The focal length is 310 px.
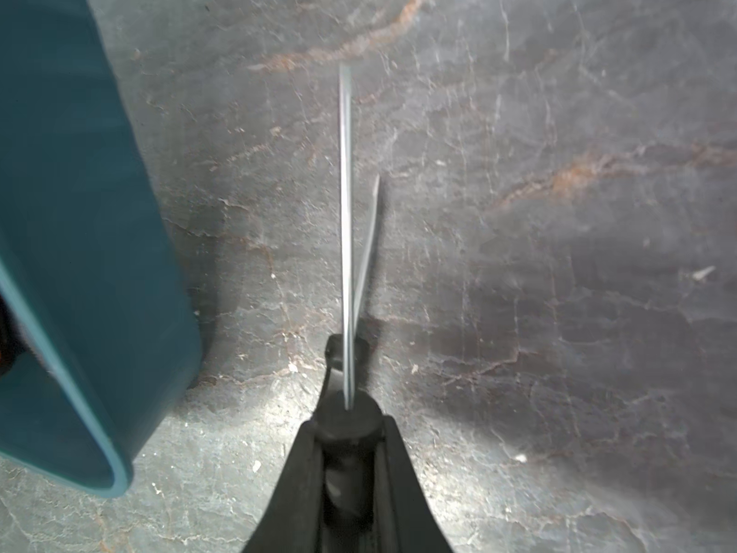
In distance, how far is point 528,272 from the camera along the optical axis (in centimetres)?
14.0

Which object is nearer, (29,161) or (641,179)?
(29,161)

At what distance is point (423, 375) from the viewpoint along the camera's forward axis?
0.483ft

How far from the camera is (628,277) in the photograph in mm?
131

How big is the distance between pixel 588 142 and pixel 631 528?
0.464 ft

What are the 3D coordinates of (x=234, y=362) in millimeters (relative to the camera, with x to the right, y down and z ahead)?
(-78, 46, 174)

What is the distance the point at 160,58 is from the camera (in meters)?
0.208

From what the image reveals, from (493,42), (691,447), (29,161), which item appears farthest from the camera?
(493,42)

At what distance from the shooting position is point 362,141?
16.4 cm

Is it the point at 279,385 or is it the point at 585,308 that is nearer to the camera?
the point at 585,308

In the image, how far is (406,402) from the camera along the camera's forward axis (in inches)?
5.83

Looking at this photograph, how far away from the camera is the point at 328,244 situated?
0.164 meters

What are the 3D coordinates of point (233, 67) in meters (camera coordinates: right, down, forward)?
(-0.087, -0.125, 0.190)

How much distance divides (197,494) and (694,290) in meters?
0.253

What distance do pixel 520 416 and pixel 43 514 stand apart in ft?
1.057

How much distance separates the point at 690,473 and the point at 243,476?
0.637 feet

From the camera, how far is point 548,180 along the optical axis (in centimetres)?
14.1
